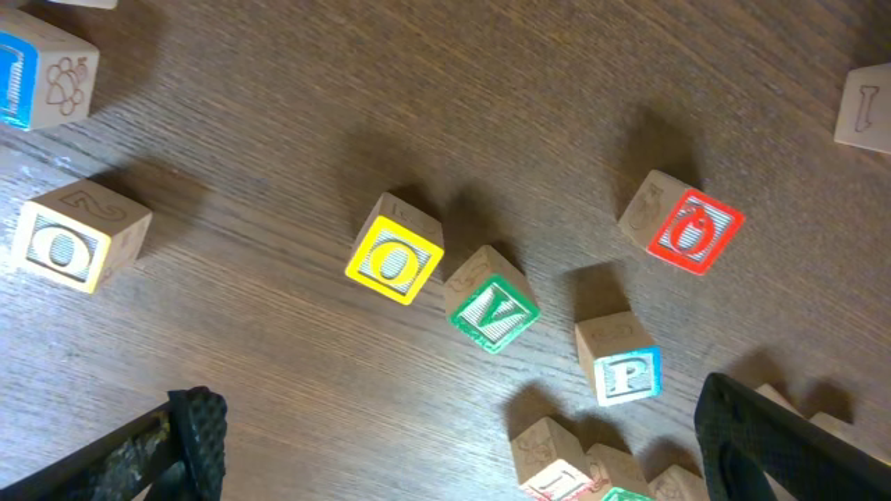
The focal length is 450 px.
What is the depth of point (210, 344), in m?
0.23
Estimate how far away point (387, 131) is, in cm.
18.9
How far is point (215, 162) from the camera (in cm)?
19.1
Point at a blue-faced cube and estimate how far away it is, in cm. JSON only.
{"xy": [620, 356], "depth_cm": 20.5}
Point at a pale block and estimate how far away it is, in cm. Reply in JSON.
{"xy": [81, 230], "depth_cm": 16.9}
